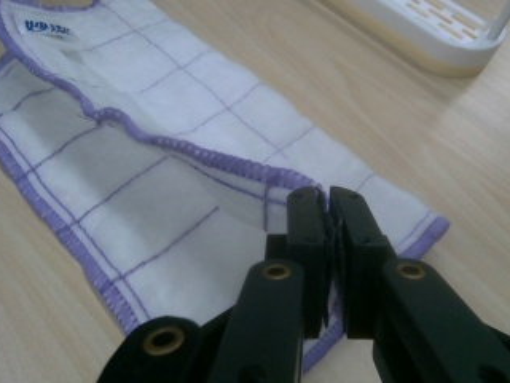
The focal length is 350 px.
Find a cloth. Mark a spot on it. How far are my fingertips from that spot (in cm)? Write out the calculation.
Where the fingertips would meet: pixel (316, 211), depth ≈ 11.2 cm
Cloth: pixel (156, 152), depth ≈ 19.3 cm
Forward = object depth − fingertip depth = 19.3 − 11.2 = 8.1 cm
Right of the fingertips ≈ -8.3 cm
Down from the fingertips ≈ -2.8 cm
Distance = √(forward² + right² + down²) = √(8.1² + (-8.3)² + (-2.8)²) = 11.9 cm
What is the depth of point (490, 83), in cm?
25.3
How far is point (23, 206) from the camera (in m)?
0.177
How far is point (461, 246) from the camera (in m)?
0.186
